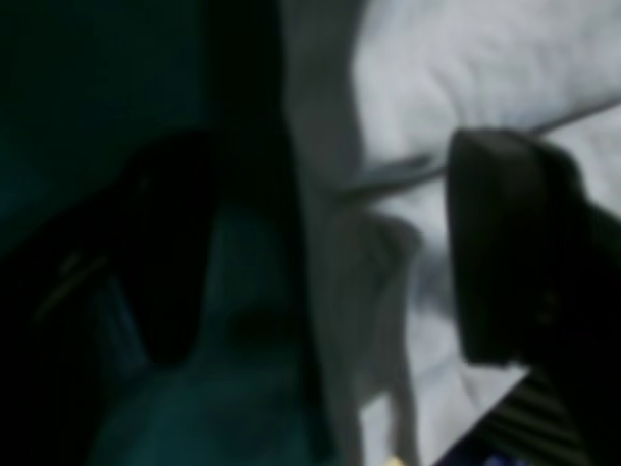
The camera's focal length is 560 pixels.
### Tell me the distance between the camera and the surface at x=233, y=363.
12.9 cm

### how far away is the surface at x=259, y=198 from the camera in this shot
12.5 cm

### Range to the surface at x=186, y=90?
11.0 cm

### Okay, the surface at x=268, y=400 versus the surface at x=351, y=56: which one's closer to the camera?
the surface at x=351, y=56

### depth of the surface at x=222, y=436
13.2 cm

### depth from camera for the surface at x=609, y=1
16.9 cm

